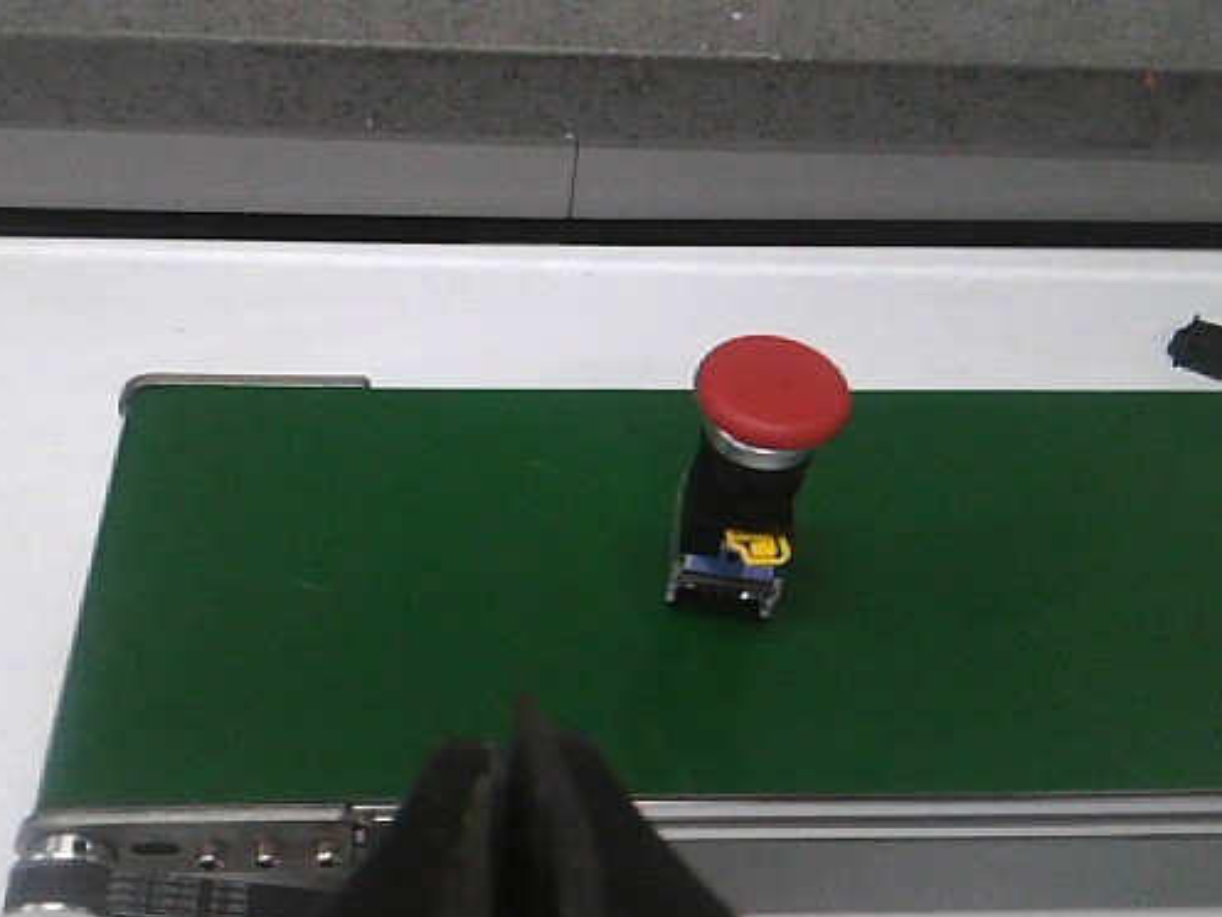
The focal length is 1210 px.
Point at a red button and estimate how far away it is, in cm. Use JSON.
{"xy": [772, 393], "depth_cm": 30.2}
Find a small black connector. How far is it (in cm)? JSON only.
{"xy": [1203, 346], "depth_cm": 52.1}
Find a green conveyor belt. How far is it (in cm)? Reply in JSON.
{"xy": [1038, 580], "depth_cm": 36.0}
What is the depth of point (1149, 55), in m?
0.507
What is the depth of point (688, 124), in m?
0.519
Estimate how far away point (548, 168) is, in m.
0.537
